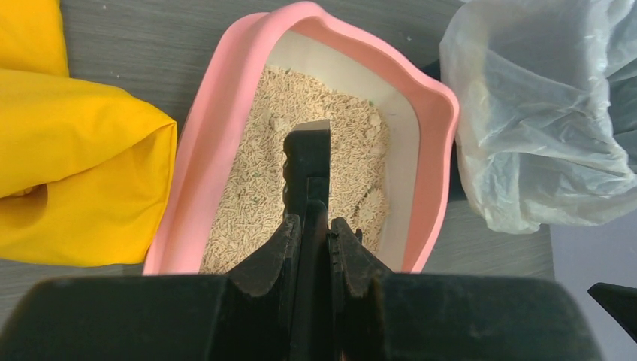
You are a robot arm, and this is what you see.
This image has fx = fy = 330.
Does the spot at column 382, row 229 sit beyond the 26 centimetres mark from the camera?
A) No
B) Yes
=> B) Yes
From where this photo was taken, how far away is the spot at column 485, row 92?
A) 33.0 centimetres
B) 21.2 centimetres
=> A) 33.0 centimetres
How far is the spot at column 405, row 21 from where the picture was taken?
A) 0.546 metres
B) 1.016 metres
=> A) 0.546 metres
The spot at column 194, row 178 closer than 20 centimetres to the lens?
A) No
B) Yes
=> A) No
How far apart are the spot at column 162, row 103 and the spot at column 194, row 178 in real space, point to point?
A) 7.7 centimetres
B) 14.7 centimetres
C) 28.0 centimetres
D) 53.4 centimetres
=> B) 14.7 centimetres
